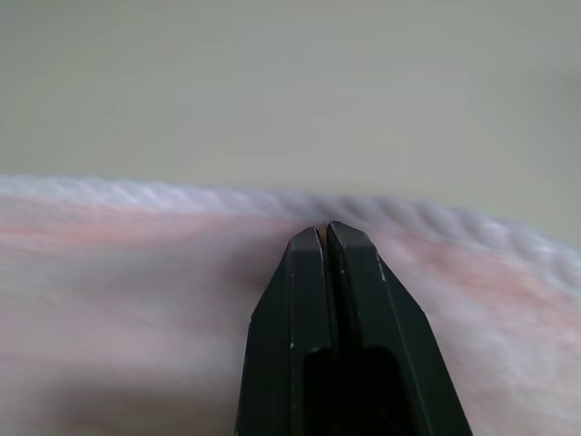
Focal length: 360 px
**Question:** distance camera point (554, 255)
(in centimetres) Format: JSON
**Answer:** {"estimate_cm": 8.1}

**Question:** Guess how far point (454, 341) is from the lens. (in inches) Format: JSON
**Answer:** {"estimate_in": 3.2}

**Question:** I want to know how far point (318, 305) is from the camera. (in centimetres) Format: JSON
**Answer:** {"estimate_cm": 6.3}

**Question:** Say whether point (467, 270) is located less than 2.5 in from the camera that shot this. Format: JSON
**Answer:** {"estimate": false}

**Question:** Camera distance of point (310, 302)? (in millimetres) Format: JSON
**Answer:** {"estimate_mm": 64}

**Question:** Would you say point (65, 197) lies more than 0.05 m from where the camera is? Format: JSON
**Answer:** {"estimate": true}

